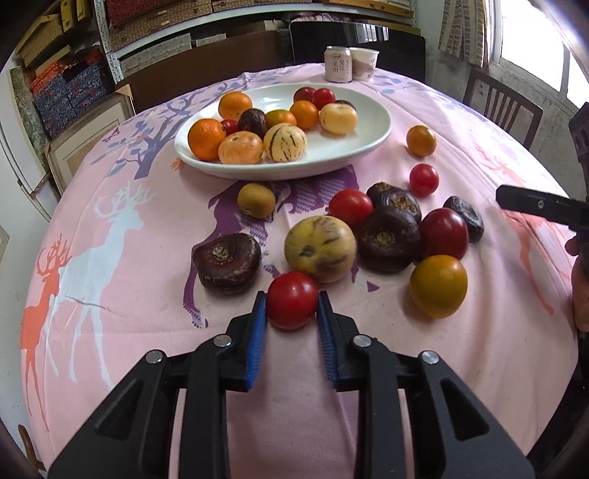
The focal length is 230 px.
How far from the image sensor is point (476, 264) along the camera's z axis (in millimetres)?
131

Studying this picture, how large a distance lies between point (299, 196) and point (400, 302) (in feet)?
0.379

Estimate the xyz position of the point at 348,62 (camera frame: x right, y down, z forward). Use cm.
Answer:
(12.9, -40.4, 37.9)

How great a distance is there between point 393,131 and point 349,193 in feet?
0.602

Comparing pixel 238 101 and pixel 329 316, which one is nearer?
pixel 329 316

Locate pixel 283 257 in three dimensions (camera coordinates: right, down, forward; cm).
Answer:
(-0.5, 1.0, 15.5)

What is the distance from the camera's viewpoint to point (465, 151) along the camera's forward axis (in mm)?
222

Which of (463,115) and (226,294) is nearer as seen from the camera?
(226,294)

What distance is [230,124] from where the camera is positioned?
0.732ft

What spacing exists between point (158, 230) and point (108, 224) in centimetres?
8.2

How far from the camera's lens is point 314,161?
15.8 centimetres

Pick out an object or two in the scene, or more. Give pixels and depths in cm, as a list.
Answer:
- orange-yellow fruit (438, 286): 9.9 cm
- paper cup (364, 63): 38.3 cm
- can (338, 63): 37.9 cm
- white dish (368, 146): 16.8 cm
- pink bench (129, 280): 14.8 cm
- pale striped melon-like fruit (320, 249): 11.5 cm

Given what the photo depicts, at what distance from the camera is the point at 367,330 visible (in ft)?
0.390

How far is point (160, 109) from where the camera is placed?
0.422 meters

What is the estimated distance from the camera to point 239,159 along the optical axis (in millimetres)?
188

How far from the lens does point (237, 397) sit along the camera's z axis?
0.101 meters

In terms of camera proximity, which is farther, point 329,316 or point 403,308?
point 403,308

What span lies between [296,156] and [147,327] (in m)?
0.187
